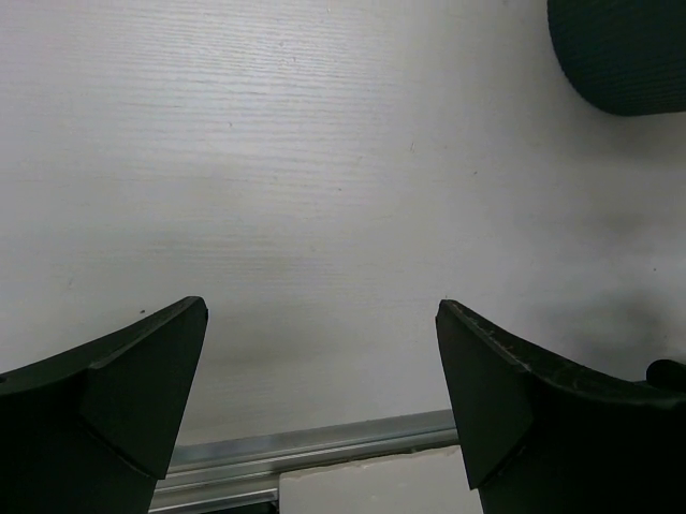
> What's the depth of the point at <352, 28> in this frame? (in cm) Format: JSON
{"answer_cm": 26.4}
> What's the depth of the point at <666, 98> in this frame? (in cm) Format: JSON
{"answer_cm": 27.7}
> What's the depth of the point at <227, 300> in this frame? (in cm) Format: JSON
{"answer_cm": 26.9}
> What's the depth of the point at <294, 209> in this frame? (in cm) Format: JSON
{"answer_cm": 27.2}
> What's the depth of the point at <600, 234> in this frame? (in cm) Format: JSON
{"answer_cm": 34.9}
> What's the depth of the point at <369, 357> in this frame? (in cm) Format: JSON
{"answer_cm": 30.5}
